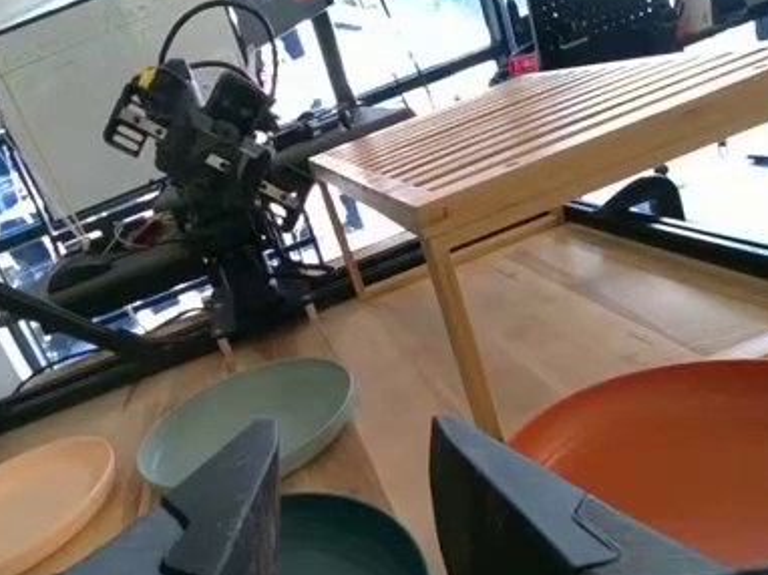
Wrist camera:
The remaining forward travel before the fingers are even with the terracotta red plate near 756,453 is 17.8 cm.
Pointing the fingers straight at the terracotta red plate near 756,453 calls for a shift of 21.5 cm to the right and 11.0 cm down.
